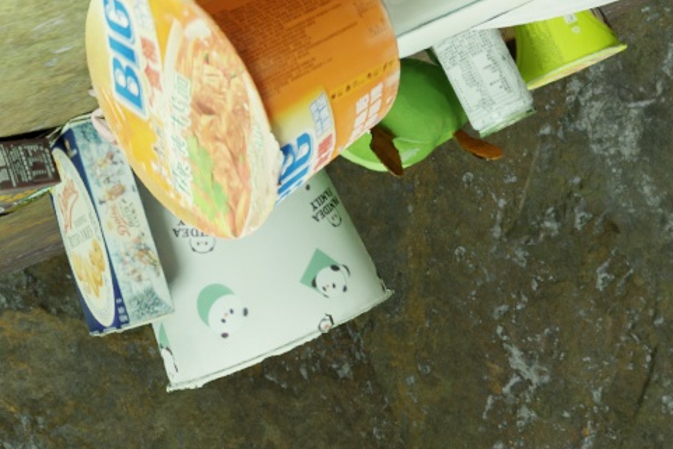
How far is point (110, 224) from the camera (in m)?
1.129
